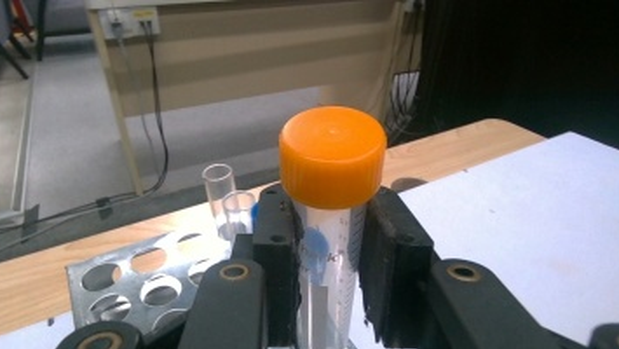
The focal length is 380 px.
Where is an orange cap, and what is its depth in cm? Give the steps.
Position in the image: (333, 136)
Endpoints: (281, 157), (382, 157)
Apparent size = 382 - 281 = 101 px
Physical size ≈ 2.3 cm
Depth = focal length · physical size / apparent size = 380 · 2.3 / 101 = 8.7 cm
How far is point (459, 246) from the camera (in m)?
0.311
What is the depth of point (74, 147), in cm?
190.4
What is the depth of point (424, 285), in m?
0.080
